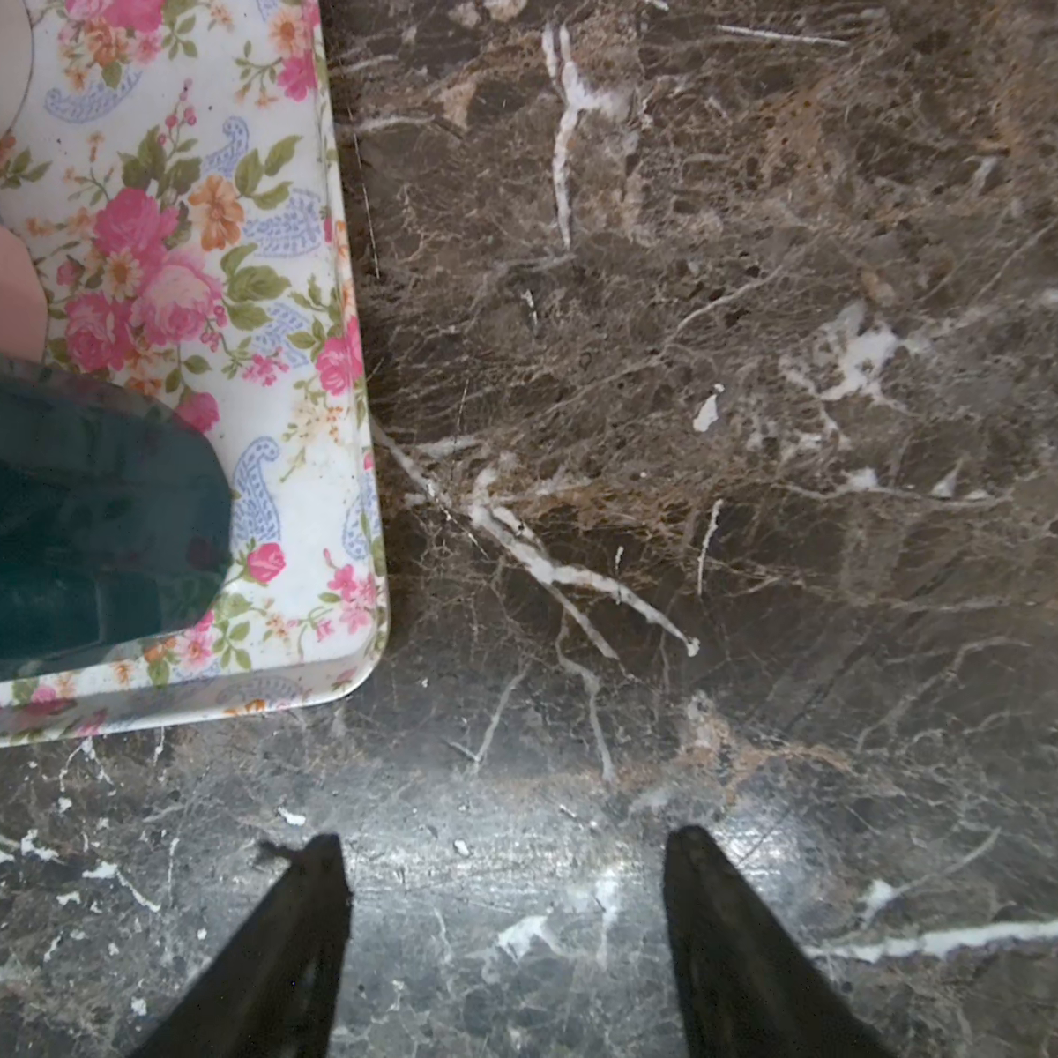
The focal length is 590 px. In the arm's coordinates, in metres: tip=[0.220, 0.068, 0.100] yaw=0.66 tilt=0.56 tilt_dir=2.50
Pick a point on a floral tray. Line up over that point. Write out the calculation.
Floral tray: at (160, 178)
Where the gripper would land: (553, 717)
Error right in the picture ≈ -0.137 m
Error up in the picture ≈ 0.174 m
Picture right, in the arm's axes = (cos(yaw), sin(yaw)) = (cos(0.66), sin(0.66)) = (0.790, 0.613)
Picture up, in the arm's axes = (-sin(yaw), cos(yaw)) = (-0.613, 0.790)
Move = error right × picture right + error up × picture up = -0.137 × (0.790, 0.613) + 0.174 × (-0.613, 0.790) = (-0.215, 0.053) m
New position = tip + move = (0.220, 0.068) + (-0.215, 0.053) = (0.005, 0.121) m
Length of the move = √((-0.215)² + 0.053²) = 0.221 m
Lined up already (within 0.02 m)? 0.221 ≥ 0.02, so no
